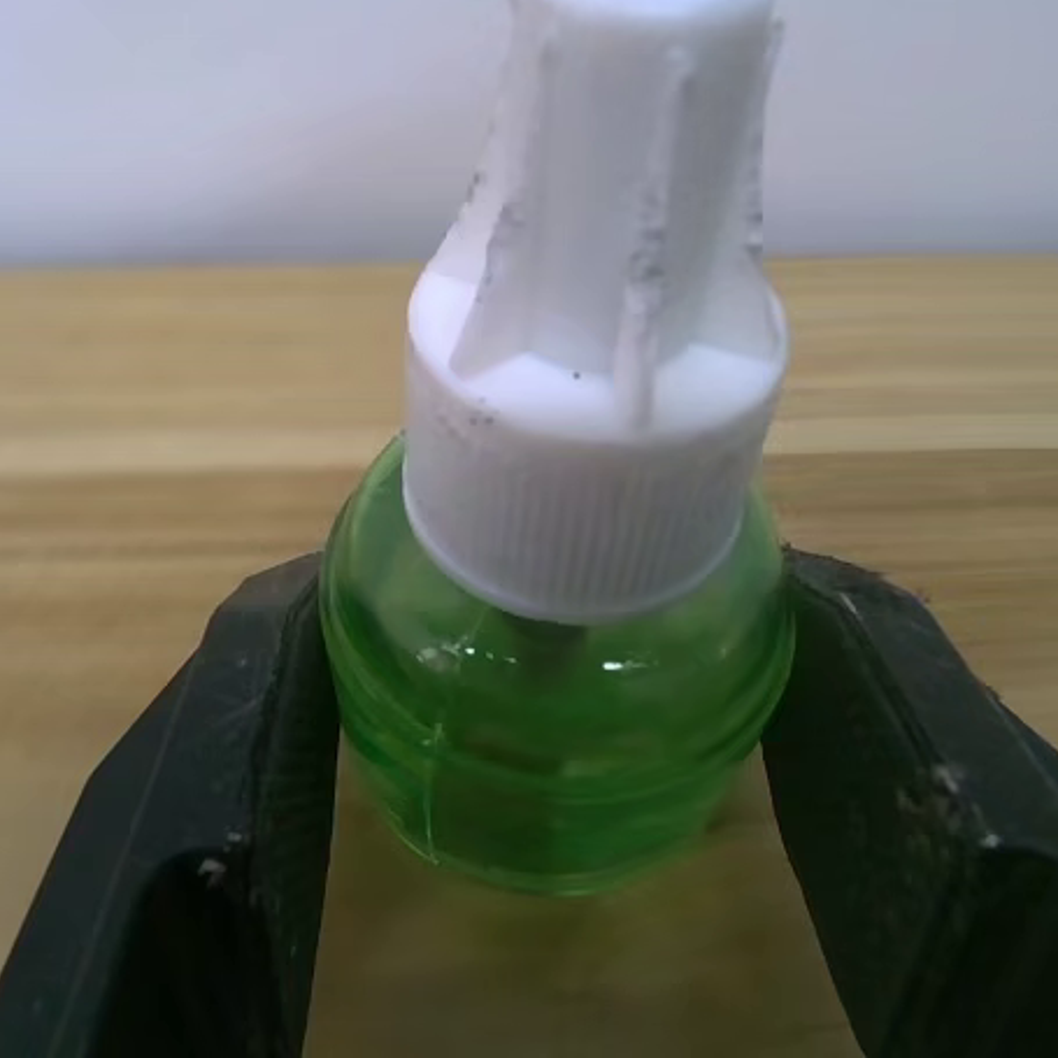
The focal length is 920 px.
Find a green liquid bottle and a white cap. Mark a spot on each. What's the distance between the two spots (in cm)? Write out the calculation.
Green liquid bottle: at (554, 615), depth ≈ 6.5 cm
White cap: at (596, 326), depth ≈ 5.6 cm
Gap in the image plane ≈ 1.9 cm
Depth gap = 6.5 − 5.6 = 0.9 cm
Distance = √(gap in the image plane² + depth gap²) = √(1.9² + 0.9²) = 2.1 cm
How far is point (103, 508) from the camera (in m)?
0.138
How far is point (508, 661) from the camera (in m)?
0.068
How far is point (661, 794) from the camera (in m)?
0.073
